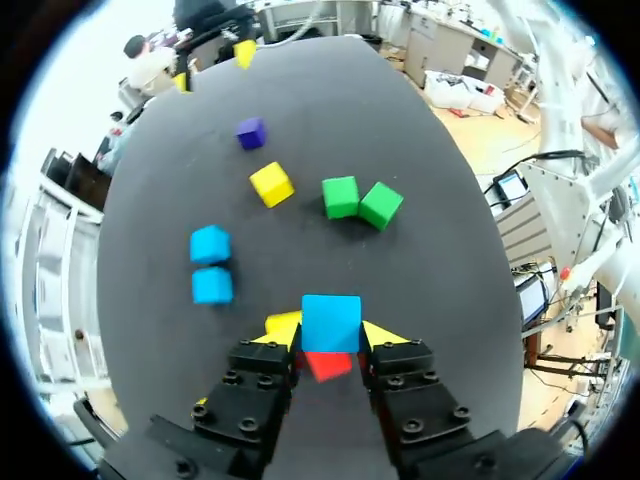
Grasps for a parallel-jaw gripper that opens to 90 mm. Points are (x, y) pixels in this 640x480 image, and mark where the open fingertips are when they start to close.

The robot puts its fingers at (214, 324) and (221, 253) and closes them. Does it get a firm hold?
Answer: No

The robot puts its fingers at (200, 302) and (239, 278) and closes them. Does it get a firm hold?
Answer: Yes

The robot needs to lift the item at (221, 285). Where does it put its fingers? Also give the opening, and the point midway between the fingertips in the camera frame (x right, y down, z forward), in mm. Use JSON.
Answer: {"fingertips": [[190, 286], [248, 291]], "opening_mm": 77, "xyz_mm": [-118, 46, 196]}

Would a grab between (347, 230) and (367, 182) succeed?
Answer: Yes

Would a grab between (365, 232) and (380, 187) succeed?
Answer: Yes

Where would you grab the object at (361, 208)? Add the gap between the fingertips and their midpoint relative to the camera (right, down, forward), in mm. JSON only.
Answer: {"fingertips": [[354, 226], [364, 184]], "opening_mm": 51, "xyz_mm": [31, -42, 215]}

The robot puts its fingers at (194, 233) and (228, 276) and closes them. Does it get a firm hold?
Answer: No

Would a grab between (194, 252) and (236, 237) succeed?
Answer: Yes

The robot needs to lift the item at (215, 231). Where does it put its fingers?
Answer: [[189, 258], [243, 239]]

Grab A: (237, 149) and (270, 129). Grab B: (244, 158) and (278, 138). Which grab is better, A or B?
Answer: A

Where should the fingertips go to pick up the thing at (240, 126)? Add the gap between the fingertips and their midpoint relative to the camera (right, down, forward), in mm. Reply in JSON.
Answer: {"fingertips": [[234, 157], [271, 120]], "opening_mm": 77, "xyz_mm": [-104, -147, 249]}

